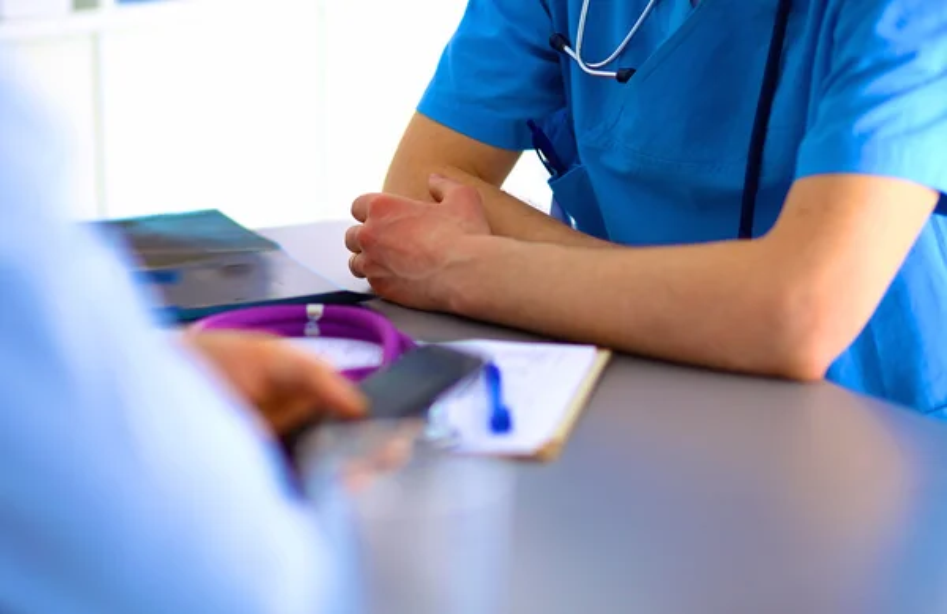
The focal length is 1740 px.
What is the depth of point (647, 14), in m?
1.490
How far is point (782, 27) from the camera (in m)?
1.377
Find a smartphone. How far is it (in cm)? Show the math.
Location: (403, 387)
Edges: (281, 447), (475, 355)
Size in the image = √((475 - 281)² + (447 - 355)²) = 215 px
True size ≈ 13.0 cm
Depth = focal length × true size / size in the image = 1740 × 13.0 / 215 = 105.2 cm
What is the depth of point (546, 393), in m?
1.138
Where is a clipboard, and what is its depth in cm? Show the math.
Location: (573, 411)
Edges: (543, 461), (610, 351)
Size in the image = √((610 - 543)² + (461 - 351)²) = 129 px
True size ≈ 8.2 cm
Depth = focal length × true size / size in the image = 1740 × 8.2 / 129 = 110.6 cm
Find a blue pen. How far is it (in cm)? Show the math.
Location: (497, 401)
Edges: (491, 363), (502, 431)
Size in the image = √((502 - 491)² + (431 - 363)²) = 69 px
True size ≈ 4.3 cm
Depth = focal length × true size / size in the image = 1740 × 4.3 / 69 = 108.4 cm
